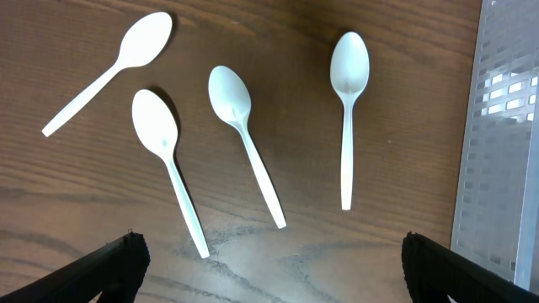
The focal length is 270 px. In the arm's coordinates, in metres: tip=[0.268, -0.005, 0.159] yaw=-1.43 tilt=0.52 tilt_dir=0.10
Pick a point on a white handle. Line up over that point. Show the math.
White handle: at (184, 200)
Spot straight below the gripper: (266, 197)
Error right in the picture ≈ -0.079 m
Error up in the picture ≈ -0.004 m
Picture right, in the arm's axes = (cos(yaw), sin(yaw)) = (cos(-1.43), sin(-1.43)) = (0.140, -0.990)
Picture up, in the arm's axes = (-sin(yaw), cos(yaw)) = (0.990, 0.140)
Move = error right × picture right + error up × picture up = -0.079 × (0.140, -0.990) + (-0.004) × (0.990, 0.140) = (-0.015, 0.078) m
Target = tip + move = (0.268, -0.005) + (-0.015, 0.078) = (0.253, 0.073) m
Distance to move = √((-0.015)² + 0.078²) = 0.079 m
Lined up to begin with (within 0.02 m)? 0.079 ≥ 0.02, so no
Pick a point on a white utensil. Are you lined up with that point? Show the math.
White utensil: at (229, 93)
Spot straight below the gripper: (266, 197)
Error right in the picture ≈ -0.036 m
Error up in the picture ≈ 0.099 m
Picture right, in the arm's axes = (cos(yaw), sin(yaw)) = (cos(-1.43), sin(-1.43)) = (0.140, -0.990)
Picture up, in the arm's axes = (-sin(yaw), cos(yaw)) = (0.990, 0.140)
Move = error right × picture right + error up × picture up = -0.036 × (0.140, -0.990) + 0.099 × (0.990, 0.140) = (0.093, 0.050) m
Target = tip + move = (0.268, -0.005) + (0.093, 0.050) = (0.361, 0.045) m
Distance to move = √(0.093² + 0.050²) = 0.106 m
Lined up (within 0.02 m)? 0.106 ≥ 0.02, so no
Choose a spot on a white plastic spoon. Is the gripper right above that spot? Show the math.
White plastic spoon: at (349, 74)
Spot straight below the gripper: (266, 197)
Error right in the picture ≈ 0.078 m
Error up in the picture ≈ 0.118 m
Picture right, in the arm's axes = (cos(yaw), sin(yaw)) = (cos(-1.43), sin(-1.43)) = (0.140, -0.990)
Picture up, in the arm's axes = (-sin(yaw), cos(yaw)) = (0.990, 0.140)
Move = error right × picture right + error up × picture up = 0.078 × (0.140, -0.990) + 0.118 × (0.990, 0.140) = (0.128, -0.061) m
Target = tip + move = (0.268, -0.005) + (0.128, -0.061) = (0.396, -0.066) m
Distance to move = √(0.128² + (-0.061)²) = 0.142 m
Lined up (within 0.02 m)? 0.142 ≥ 0.02, so no
